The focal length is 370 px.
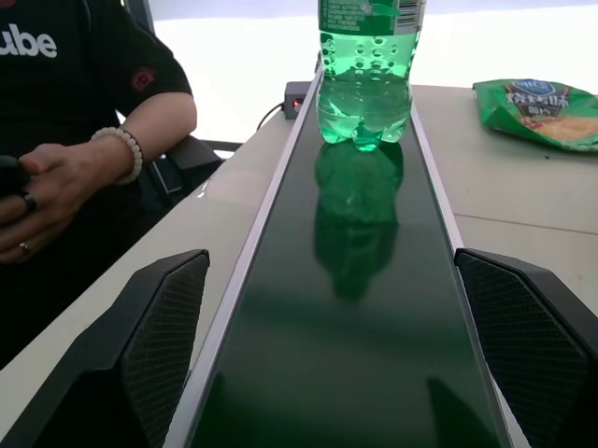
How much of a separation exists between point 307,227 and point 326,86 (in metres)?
0.109

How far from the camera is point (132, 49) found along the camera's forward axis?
570mm

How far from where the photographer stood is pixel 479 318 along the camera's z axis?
91 mm

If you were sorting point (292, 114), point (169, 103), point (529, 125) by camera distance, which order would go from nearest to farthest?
point (529, 125) → point (292, 114) → point (169, 103)

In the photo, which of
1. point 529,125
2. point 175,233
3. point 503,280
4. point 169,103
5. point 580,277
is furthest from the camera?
point 169,103

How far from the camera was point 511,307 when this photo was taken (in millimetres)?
76

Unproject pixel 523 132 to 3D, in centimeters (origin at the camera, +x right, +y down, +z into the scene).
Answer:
(23.9, -9.9, 38.6)

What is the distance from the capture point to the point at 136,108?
0.569m

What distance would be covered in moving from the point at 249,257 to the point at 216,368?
0.168 ft

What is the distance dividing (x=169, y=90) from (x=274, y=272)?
568 millimetres

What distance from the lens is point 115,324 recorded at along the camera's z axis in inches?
2.47

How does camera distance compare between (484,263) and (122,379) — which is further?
(484,263)

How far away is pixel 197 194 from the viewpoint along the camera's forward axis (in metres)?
0.332

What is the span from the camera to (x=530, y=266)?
0.077 meters

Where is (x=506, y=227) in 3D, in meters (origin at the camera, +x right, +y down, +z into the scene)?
(0.157, 0.002, 0.274)

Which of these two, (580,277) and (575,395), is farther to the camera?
(580,277)

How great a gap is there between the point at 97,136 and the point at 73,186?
0.350 feet

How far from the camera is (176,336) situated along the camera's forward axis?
0.253 feet

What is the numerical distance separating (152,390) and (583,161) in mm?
433

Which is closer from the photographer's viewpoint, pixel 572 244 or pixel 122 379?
pixel 122 379

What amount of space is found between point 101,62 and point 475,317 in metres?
0.629

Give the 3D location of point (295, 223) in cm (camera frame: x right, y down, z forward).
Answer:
(-0.1, -0.1, 17.1)

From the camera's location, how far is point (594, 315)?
2.47 inches
